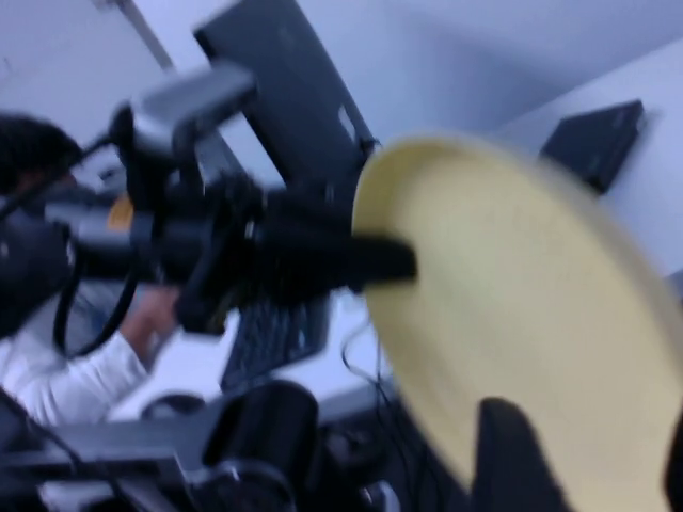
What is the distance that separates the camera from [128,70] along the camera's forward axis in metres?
1.51

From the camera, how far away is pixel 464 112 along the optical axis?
1.05m

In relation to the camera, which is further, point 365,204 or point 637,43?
point 637,43

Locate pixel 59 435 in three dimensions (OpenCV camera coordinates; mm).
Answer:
(-215, 127, 503)

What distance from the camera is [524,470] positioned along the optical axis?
85mm

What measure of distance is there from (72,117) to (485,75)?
3.439 ft

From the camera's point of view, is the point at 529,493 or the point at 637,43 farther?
the point at 637,43

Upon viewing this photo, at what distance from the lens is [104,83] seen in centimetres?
153.7

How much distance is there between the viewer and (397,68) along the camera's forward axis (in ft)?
3.39

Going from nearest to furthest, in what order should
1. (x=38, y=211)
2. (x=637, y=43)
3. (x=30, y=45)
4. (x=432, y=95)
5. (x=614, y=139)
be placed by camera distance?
(x=38, y=211)
(x=614, y=139)
(x=637, y=43)
(x=432, y=95)
(x=30, y=45)

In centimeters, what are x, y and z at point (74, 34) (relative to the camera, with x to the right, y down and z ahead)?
(-60.0, -53.5, 148.1)

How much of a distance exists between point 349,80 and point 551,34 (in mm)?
312

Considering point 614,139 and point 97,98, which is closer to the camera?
point 614,139

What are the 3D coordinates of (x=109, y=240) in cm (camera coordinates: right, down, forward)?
(-12.3, -1.6, 34.9)

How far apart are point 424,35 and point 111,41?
82.4 cm

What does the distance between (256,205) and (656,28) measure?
826 mm

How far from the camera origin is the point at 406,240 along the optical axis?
0.994 feet

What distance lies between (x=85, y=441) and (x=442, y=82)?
77.5 cm

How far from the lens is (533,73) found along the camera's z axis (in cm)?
99.0

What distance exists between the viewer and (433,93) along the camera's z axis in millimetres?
1047

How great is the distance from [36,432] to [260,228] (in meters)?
0.32

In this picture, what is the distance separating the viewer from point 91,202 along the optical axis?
0.37 metres

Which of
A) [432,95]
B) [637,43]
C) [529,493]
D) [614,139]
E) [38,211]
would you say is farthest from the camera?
[432,95]
